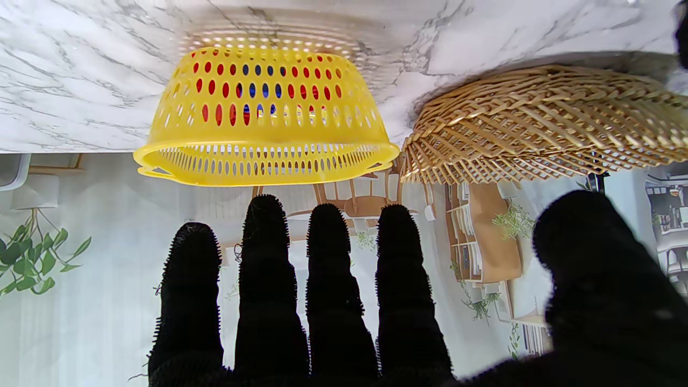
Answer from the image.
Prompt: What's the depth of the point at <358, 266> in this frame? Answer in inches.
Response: Looks like 28.9in.

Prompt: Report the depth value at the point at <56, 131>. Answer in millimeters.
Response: Somewhere near 303mm.

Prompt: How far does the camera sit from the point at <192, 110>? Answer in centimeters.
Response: 15.0cm, roughly.

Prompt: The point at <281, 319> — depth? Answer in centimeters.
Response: Maybe 9.1cm.

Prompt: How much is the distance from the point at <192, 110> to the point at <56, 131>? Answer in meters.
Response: About 0.269m, straight-line.

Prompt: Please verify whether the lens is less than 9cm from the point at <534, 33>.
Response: No.

